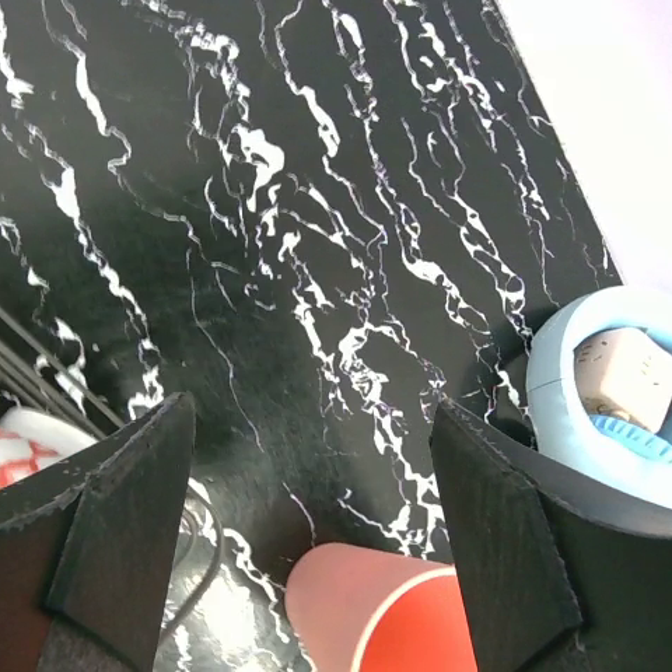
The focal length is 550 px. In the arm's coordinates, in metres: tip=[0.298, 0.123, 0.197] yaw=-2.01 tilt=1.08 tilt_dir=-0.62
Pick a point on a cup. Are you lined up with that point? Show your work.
Cup: at (367, 609)
Spot straight below the gripper: (214, 429)
Gap right in the image ≈ 0.047 m
Gap up in the image ≈ -0.075 m
Image right, in the arm's axes = (cos(yaw), sin(yaw)) = (cos(-2.01), sin(-2.01)) = (-0.425, -0.905)
Image up, in the arm's axes = (-sin(yaw), cos(yaw)) = (0.905, -0.425)
Move = gap right × image right + gap up × image up = 0.047 × (-0.425, -0.905) + (-0.075) × (0.905, -0.425) = (-0.088, -0.011) m
Goal = tip + move = (0.298, 0.123) + (-0.088, -0.011) = (0.210, 0.112) m
Distance to move = √((-0.088)² + (-0.011)²) = 0.089 m
Lined up (within 0.02 m)? 0.089 ≥ 0.02, so no
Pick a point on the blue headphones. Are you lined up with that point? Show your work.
Blue headphones: at (640, 462)
Spot straight below the gripper: (214, 429)
Gap right in the image ≈ 0.247 m
Gap up in the image ≈ -0.023 m
Image right, in the arm's axes = (cos(yaw), sin(yaw)) = (cos(-2.01), sin(-2.01)) = (-0.425, -0.905)
Image up, in the arm's axes = (-sin(yaw), cos(yaw)) = (0.905, -0.425)
Move = gap right × image right + gap up × image up = 0.247 × (-0.425, -0.905) + (-0.023) × (0.905, -0.425) = (-0.126, -0.214) m
Goal = tip + move = (0.298, 0.123) + (-0.126, -0.214) = (0.172, -0.091) m
Distance to move = √((-0.126)² + (-0.214)²) = 0.248 m
Lined up (within 0.02 m)? 0.248 ≥ 0.02, so no
